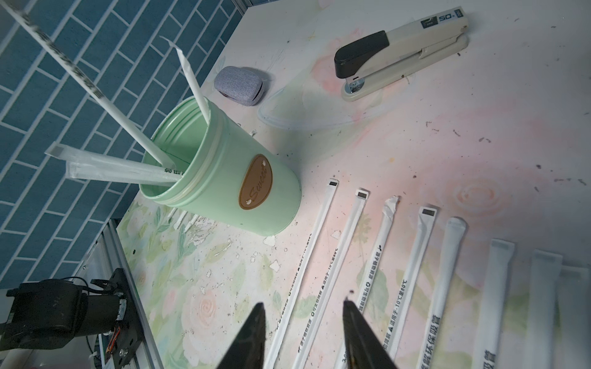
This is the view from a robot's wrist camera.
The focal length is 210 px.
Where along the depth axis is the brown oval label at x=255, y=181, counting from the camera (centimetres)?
21.9
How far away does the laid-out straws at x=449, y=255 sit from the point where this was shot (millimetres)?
192
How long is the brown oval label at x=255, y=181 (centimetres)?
5.7
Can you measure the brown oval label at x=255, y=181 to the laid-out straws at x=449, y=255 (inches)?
7.8
